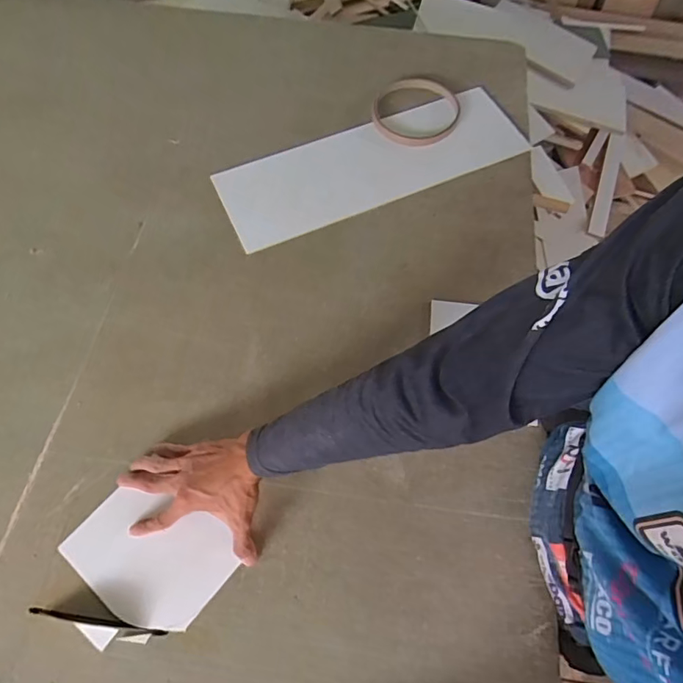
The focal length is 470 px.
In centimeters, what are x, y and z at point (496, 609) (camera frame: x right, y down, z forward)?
(18.0, 31.0, 54.3)

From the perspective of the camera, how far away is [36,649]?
51.3cm

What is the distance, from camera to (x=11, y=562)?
1.801 ft

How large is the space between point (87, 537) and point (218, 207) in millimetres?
520

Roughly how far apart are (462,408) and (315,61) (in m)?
0.792

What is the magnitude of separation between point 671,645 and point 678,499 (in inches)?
5.13

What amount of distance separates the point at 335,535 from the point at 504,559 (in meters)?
0.206

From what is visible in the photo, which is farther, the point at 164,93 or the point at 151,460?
the point at 164,93

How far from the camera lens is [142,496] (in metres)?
0.577

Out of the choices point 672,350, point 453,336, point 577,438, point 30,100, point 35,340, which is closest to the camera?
point 672,350

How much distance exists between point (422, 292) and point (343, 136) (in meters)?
0.322

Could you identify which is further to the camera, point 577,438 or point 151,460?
point 151,460

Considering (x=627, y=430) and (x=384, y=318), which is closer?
(x=627, y=430)

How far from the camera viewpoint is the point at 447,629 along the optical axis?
0.535m

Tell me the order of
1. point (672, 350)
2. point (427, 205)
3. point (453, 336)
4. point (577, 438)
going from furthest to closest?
point (427, 205) > point (577, 438) > point (453, 336) > point (672, 350)

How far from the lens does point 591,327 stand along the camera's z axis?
0.293m

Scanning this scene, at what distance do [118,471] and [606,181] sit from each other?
1532 millimetres

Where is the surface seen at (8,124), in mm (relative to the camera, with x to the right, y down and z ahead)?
(-626, -408, 882)

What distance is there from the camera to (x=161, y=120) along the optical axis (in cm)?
88.3

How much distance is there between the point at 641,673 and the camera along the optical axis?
357 millimetres

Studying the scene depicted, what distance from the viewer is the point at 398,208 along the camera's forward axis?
78.8cm

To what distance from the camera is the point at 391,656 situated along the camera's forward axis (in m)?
0.523

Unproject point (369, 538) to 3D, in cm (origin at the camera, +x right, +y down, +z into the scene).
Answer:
(3.5, 24.2, 57.6)
